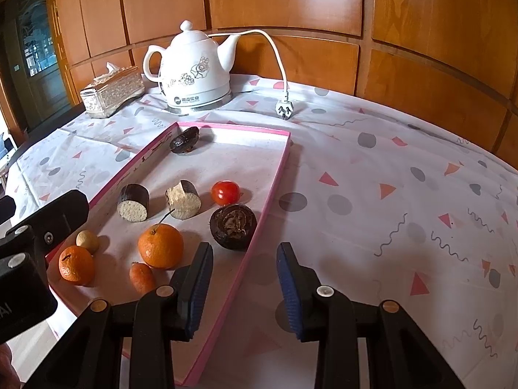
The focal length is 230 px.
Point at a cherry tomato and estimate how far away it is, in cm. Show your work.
Location: (225, 192)
Opposite edges: (210, 195), (240, 189)
Size in the image = √((240 − 210)² + (195 − 189)²) = 31 px
Real size ≈ 3.1 cm
Distance = focal length × real size / size in the image = 230 × 3.1 / 31 = 23.0 cm
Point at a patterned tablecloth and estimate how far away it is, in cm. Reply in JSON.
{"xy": [396, 188], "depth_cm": 25.3}
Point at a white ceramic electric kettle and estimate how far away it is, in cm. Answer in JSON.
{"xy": [194, 73], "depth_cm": 38.8}
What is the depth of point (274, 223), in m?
0.221
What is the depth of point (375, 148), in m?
0.308
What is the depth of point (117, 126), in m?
0.450
